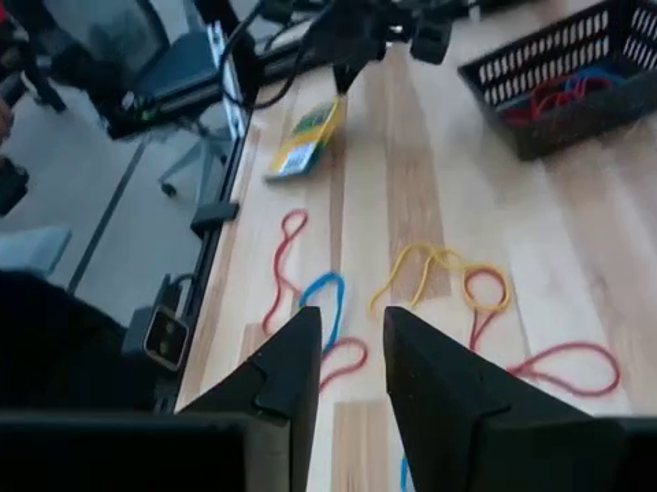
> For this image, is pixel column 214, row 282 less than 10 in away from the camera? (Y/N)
N
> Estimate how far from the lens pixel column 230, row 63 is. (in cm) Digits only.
59.8
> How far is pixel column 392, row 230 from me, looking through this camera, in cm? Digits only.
39.6
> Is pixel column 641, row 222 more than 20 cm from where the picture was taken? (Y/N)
Y
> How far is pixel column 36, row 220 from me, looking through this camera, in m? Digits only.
2.664
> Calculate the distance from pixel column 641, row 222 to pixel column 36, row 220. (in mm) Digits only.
3107
